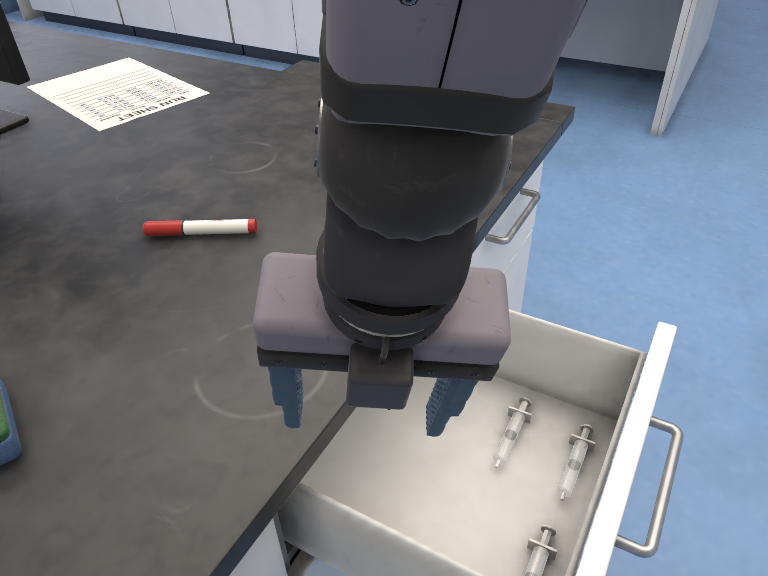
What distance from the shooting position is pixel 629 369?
0.688 meters

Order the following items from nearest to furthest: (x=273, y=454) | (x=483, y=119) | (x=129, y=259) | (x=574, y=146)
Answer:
(x=483, y=119)
(x=273, y=454)
(x=129, y=259)
(x=574, y=146)

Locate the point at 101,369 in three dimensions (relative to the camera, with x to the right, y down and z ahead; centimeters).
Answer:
(-26.6, 7.7, 59.0)

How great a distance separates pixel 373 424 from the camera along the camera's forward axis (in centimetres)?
74.5

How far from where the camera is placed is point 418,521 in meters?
0.645

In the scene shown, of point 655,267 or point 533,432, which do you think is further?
point 655,267

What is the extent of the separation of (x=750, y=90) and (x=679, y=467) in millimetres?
2486

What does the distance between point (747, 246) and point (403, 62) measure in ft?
7.553

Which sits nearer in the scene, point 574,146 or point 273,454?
point 273,454

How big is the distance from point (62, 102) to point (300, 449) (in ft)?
2.972

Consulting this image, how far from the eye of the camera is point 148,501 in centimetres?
47.8

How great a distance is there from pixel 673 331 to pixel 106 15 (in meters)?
4.380

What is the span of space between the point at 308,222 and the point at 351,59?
63.5 cm

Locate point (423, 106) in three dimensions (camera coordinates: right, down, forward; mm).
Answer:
(10, -47, 163)

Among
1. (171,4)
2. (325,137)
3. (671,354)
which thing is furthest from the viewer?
(171,4)

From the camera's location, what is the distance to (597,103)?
3.063m

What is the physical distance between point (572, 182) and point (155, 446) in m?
2.231

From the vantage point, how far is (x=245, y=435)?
1.721ft

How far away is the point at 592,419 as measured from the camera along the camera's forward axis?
74.1cm

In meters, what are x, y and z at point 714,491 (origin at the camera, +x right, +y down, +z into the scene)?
(0.733, 0.452, 1.388)

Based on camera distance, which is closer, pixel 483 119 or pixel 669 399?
pixel 483 119

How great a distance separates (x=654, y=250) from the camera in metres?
2.100

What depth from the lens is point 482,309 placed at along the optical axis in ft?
1.044
